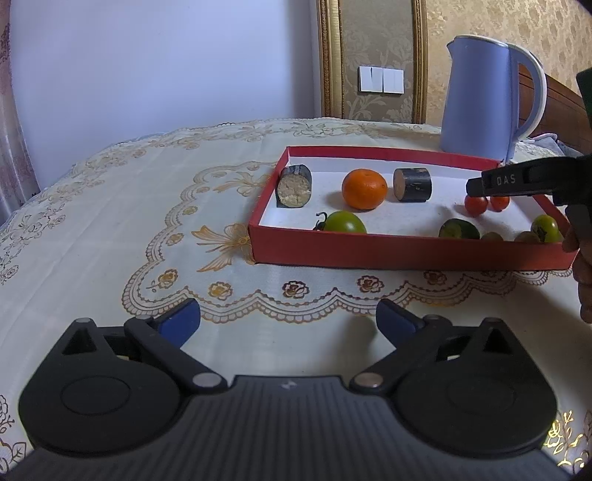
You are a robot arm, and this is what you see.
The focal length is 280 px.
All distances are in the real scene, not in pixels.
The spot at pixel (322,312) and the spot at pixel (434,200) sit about 19.5cm from each other.
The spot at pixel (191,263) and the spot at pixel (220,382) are 16.2cm apart.
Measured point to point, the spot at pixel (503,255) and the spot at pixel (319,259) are 14.8cm apart.
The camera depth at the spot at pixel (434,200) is 27.4cm.
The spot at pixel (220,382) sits 6.1cm from the camera.
